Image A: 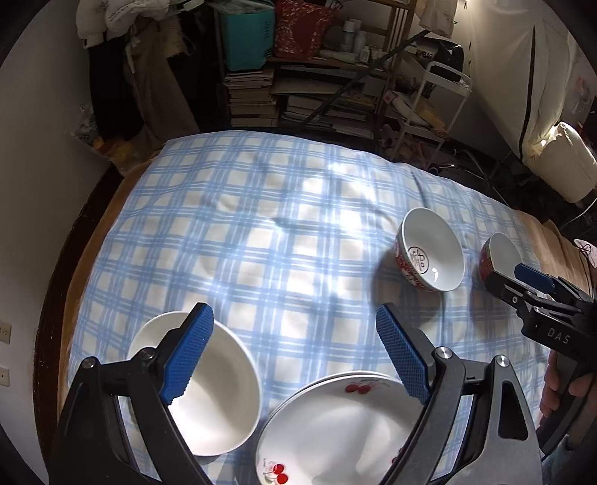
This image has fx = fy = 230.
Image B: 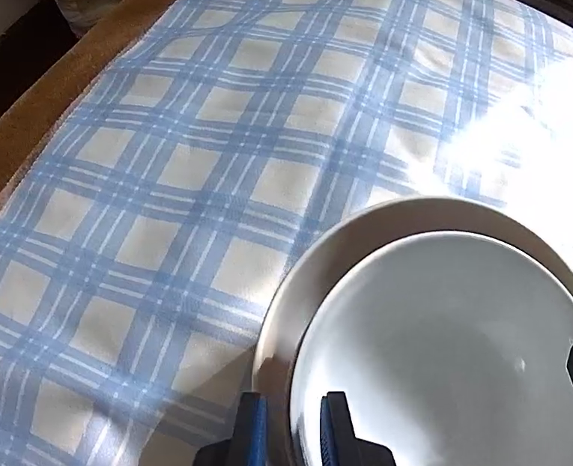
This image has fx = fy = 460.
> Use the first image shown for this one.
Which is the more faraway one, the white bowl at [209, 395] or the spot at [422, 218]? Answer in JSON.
{"result": "spot at [422, 218]"}
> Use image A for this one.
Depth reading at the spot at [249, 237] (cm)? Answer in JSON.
{"result_cm": 28.6}
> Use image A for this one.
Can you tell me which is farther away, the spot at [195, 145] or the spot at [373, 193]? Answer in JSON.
{"result": "spot at [195, 145]"}
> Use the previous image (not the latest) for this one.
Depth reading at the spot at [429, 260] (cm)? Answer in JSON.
{"result_cm": 28.7}
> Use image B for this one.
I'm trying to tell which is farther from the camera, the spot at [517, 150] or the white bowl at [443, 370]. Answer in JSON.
{"result": "spot at [517, 150]"}
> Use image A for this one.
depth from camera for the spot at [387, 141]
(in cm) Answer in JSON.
{"result_cm": 94.0}
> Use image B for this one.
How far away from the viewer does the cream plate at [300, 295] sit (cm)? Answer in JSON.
{"result_cm": 15.2}
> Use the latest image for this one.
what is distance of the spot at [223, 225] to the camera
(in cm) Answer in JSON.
{"result_cm": 22.8}
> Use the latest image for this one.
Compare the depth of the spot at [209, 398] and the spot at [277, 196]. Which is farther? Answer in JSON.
{"result": "spot at [277, 196]"}
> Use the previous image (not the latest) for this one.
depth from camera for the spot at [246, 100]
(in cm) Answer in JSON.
{"result_cm": 79.8}
